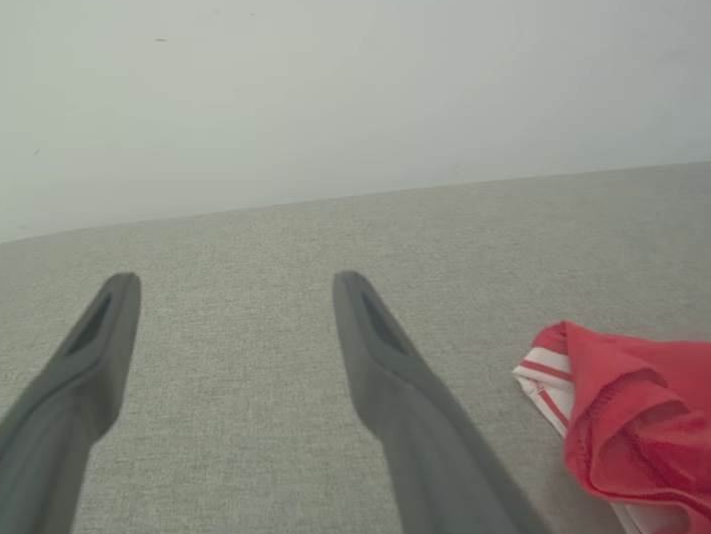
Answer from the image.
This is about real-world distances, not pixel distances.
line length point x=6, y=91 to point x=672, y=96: 35.1 inches.
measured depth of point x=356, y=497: 8.8 inches.
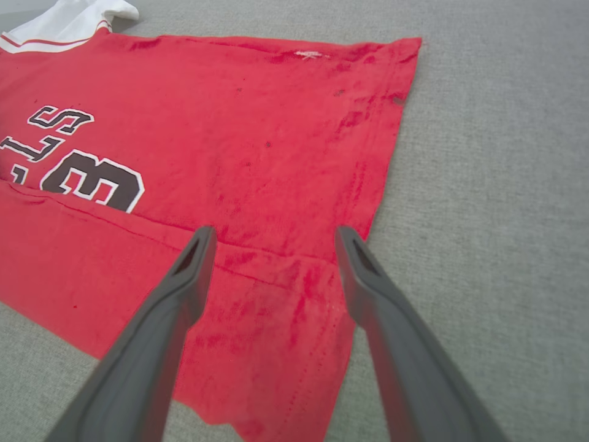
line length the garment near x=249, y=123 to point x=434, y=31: 6.6 inches.
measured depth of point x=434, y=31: 9.3 inches.
